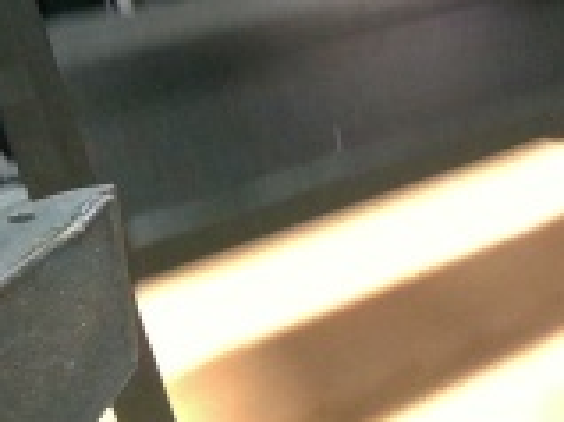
range to the spot at pixel (161,108) = 22 centimeters
depth reading for the spot at pixel (406,54) = 23 centimeters
the spot at pixel (484,292) depth from viewpoint = 33 centimeters
the spot at pixel (51,5) z-depth = 181 centimeters
